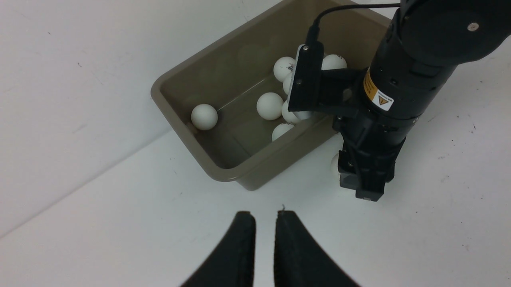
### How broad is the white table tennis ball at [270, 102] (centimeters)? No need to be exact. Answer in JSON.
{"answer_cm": 4}

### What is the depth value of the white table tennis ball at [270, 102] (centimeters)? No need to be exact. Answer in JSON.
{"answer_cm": 50}

